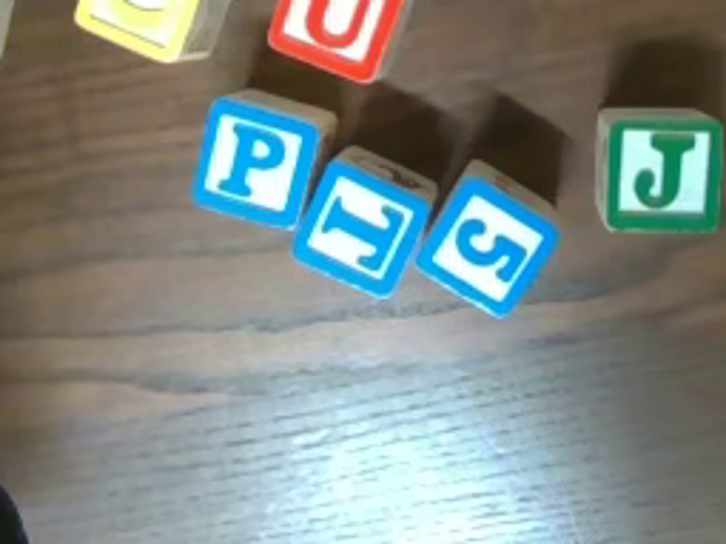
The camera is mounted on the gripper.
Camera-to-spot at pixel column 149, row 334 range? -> 0.305 m
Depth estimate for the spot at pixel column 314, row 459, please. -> 0.308 m
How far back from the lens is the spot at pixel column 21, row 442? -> 0.323 m
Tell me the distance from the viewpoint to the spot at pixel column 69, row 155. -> 0.293 m
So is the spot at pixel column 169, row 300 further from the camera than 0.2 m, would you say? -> yes
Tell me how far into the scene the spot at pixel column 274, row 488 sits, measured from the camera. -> 0.313 m
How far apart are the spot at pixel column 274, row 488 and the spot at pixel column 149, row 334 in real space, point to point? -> 0.065 m
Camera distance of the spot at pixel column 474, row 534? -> 0.307 m
